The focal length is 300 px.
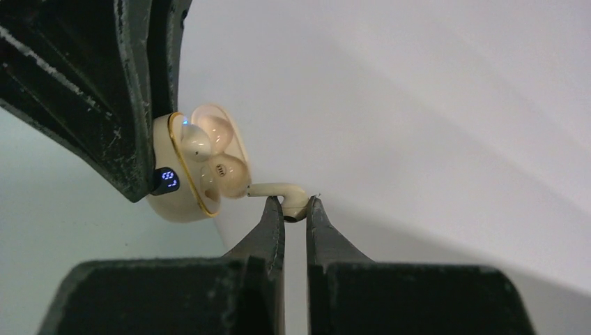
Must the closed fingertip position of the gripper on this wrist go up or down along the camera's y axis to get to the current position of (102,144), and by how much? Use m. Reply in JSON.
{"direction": "up", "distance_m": 0.027}

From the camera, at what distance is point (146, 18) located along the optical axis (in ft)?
0.38

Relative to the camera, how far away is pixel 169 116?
0.14 metres

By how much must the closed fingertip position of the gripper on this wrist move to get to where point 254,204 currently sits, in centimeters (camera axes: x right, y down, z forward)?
(-10.1, 6.5, 55.3)

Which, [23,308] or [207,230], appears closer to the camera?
[23,308]

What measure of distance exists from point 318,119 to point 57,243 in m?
0.49

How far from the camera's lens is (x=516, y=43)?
1.784ft

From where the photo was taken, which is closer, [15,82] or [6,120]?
[15,82]

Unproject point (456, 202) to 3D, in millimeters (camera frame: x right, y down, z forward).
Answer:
(318, 68, 597)

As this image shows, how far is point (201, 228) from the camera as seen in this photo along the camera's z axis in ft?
2.20

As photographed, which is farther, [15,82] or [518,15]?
[518,15]

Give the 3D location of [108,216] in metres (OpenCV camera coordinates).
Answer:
(-0.302, 0.075, 0.473)

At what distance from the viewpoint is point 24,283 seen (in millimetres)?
345

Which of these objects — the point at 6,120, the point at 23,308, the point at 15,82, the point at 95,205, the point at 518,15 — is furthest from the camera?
the point at 518,15

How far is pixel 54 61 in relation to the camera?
0.11m

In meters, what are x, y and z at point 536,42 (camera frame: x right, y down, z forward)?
(0.430, -0.228, 0.535)

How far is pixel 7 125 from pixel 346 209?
574mm

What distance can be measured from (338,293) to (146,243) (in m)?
0.56

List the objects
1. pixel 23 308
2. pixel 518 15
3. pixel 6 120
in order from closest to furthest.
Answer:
pixel 23 308, pixel 6 120, pixel 518 15

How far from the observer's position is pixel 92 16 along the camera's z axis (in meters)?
0.10

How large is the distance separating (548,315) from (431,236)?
25.5cm

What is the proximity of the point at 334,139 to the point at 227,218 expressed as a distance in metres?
0.32

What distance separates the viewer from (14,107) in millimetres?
112

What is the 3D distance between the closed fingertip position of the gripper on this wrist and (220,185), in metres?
0.04

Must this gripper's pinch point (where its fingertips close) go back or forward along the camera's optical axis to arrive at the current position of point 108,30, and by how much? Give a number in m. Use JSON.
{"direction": "back", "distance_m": 0.047}

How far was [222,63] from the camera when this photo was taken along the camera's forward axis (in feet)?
2.27

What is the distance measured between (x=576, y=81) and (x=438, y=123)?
0.763 ft
